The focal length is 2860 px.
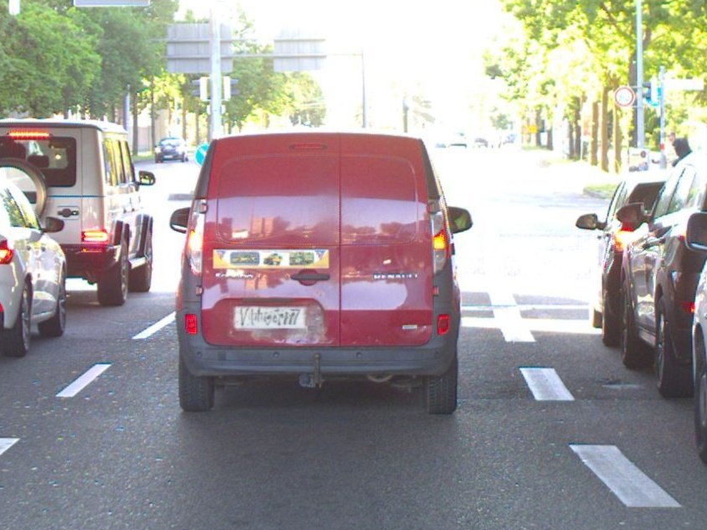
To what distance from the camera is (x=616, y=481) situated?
14.5 m

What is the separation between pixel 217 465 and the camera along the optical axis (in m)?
15.1

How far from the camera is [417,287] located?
17.5 m

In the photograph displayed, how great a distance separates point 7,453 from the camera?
15.4 metres

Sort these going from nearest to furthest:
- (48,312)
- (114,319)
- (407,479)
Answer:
(407,479) → (48,312) → (114,319)

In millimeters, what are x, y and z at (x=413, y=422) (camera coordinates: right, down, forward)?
(374, 976, 17774)

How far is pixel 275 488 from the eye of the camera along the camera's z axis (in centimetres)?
1399

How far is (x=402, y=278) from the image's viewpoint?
57.1ft

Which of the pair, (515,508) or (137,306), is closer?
(515,508)

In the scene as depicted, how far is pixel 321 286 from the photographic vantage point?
686 inches

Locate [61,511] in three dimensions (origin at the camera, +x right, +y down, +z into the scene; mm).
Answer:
(-1329, 1116, 12990)

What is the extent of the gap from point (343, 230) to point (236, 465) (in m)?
2.66

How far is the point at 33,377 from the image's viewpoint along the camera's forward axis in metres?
20.9

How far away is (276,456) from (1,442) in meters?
1.66

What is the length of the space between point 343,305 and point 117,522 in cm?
483

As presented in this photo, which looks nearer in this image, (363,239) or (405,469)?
(405,469)

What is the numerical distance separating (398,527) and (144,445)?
155 inches

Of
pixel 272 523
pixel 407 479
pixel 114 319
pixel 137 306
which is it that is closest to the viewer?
pixel 272 523

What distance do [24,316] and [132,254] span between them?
7.11m

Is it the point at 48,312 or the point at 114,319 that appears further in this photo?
the point at 114,319

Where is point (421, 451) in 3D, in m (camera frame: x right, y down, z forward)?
(0.38, 1.03, 15.97)

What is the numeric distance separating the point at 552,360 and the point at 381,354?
5824 millimetres

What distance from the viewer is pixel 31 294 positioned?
22.2m
